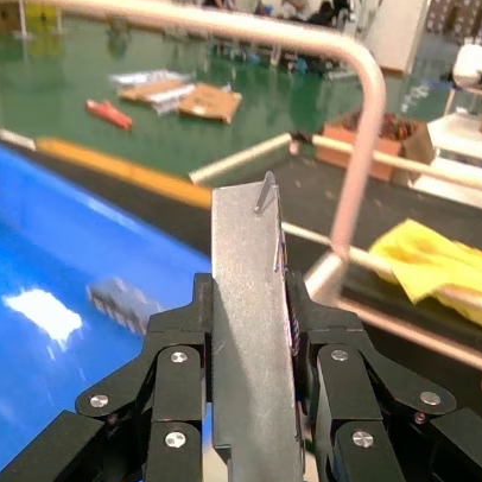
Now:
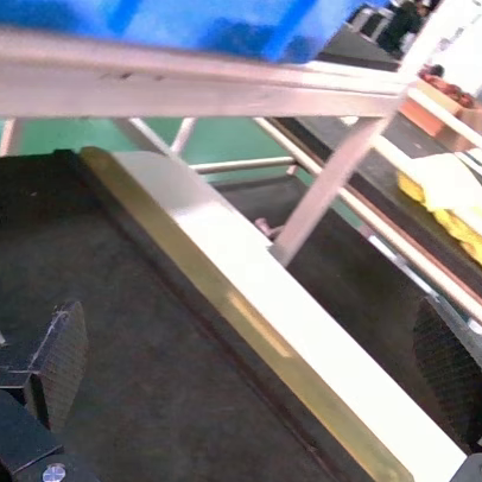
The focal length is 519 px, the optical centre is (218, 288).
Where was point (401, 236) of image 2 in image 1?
[398, 323]
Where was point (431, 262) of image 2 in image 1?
[434, 338]
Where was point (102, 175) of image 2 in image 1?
hidden
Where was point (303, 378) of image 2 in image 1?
out of view
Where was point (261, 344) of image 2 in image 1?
out of view
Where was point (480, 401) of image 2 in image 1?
on the gripper
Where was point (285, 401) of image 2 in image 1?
out of view
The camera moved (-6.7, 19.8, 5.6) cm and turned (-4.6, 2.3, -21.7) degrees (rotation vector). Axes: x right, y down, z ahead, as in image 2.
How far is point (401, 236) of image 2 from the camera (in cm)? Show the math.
In image 1: (398, 323)
Lens distortion: small
Without the rotation = (398, 323) rotated by (4.6, -2.3, 21.7) degrees = (357, 341)
Disparity in y = 341 - 236 = 105 px
Pixels from centre = 341 - 288 = 53 px
Depth = (focal length * move down - pixels from centre * move ahead) / disparity = (519 * 19.8 - 53 * 5.6) / 105 = (10276.2 - 296.8) / 105 = 9979.4 / 105 = 95.0 cm
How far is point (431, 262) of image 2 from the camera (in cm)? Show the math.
In image 1: (434, 338)
Lens distortion: small
Without the rotation = (434, 338) rotated by (4.6, -2.3, 21.7) degrees = (383, 367)
Disparity in y = 367 - 262 = 105 px
Pixels from centre = 367 - 288 = 79 px
Depth = (focal length * move down - pixels from centre * move ahead) / disparity = (519 * 19.8 - 79 * 5.6) / 105 = (10276.2 - 442.4) / 105 = 9833.8 / 105 = 93.7 cm
